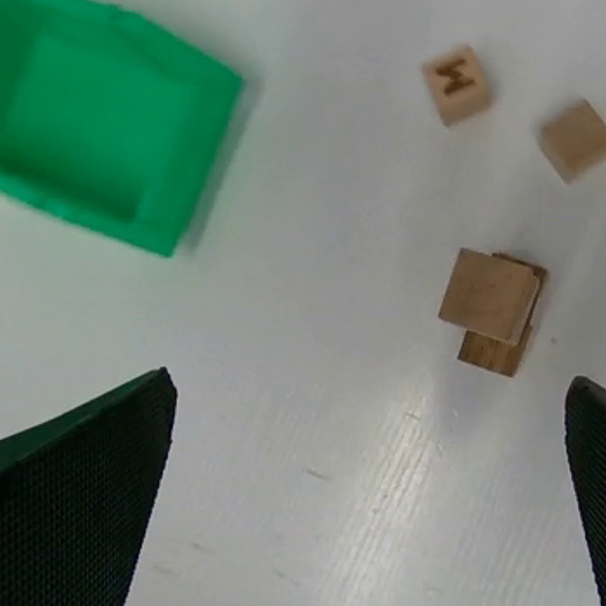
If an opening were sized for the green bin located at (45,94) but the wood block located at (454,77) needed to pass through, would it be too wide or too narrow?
too wide
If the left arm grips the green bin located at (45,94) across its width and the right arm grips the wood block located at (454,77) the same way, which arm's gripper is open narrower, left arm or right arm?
right arm
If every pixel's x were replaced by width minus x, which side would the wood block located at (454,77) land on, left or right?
left
